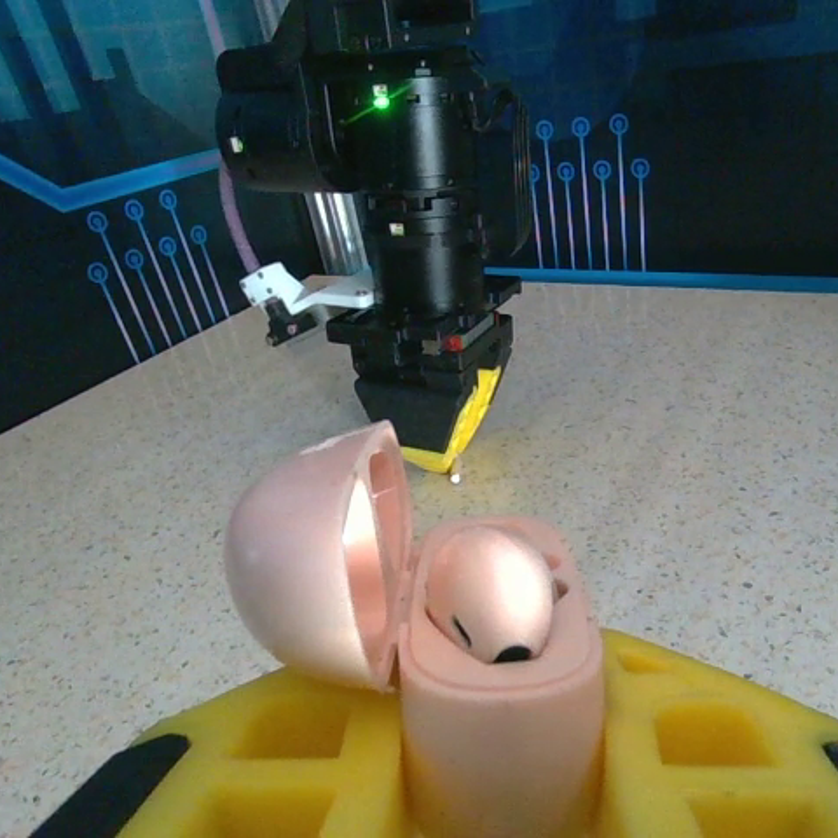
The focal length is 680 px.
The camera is 21.0 cm above the tabletop.
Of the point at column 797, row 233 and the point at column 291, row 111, the point at column 797, row 233 is lower.
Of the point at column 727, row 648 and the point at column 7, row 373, the point at column 7, row 373 is higher.
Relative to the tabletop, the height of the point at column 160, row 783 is 16.1 cm.
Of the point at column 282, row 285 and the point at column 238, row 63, the point at column 238, row 63 is higher.
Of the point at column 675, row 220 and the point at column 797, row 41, the point at column 797, row 41 is higher.
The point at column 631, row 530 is 0.0 cm above the tabletop.
